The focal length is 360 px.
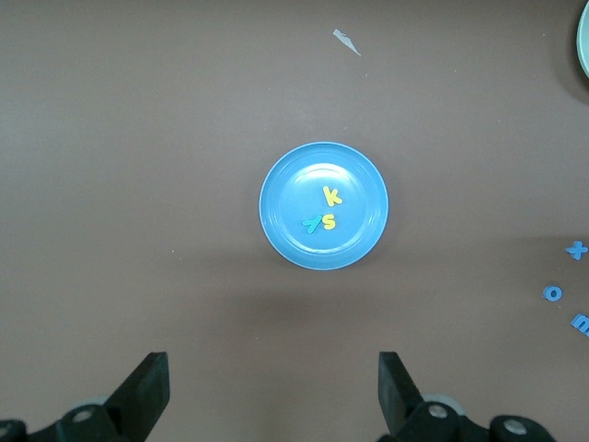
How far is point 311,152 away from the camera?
54.8 cm

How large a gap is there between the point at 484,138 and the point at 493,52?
12.8 cm

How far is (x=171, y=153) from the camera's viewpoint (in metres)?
0.568

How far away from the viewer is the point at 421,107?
1.806ft

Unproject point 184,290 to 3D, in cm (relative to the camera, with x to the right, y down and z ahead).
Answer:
(-18.8, 10.9, 59.4)

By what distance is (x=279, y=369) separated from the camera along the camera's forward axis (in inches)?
23.86

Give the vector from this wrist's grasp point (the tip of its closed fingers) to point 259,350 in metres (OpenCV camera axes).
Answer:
(-0.055, 0.150, 0.439)

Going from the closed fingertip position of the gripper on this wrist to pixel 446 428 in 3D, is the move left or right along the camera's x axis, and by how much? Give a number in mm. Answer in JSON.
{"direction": "right", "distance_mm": 51}

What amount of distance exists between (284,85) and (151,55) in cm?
21.3

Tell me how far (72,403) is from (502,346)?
747mm

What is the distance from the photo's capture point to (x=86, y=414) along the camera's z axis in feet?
0.337

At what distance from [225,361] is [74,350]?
26.5 centimetres

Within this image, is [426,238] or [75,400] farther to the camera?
[75,400]

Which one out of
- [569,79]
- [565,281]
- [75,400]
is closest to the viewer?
[569,79]

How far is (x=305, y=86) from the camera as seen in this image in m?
0.551

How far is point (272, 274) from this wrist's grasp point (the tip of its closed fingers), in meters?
0.425

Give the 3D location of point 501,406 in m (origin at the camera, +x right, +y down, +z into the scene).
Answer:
(0.349, 0.311, 0.605)

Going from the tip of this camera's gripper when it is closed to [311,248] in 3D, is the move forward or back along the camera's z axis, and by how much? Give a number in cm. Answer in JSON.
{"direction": "forward", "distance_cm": 40.8}

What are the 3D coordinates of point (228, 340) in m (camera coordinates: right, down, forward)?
(-0.116, 0.195, 0.602)

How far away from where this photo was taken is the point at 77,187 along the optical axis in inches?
22.74

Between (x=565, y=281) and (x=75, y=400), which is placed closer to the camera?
(x=565, y=281)

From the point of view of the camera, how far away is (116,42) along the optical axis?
0.549m

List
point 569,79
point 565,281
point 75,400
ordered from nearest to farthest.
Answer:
1. point 569,79
2. point 565,281
3. point 75,400

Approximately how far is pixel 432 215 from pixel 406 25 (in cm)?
29.3

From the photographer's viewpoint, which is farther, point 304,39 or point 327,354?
point 327,354

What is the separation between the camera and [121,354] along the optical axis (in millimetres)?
610

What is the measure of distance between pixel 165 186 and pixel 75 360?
1.132 ft
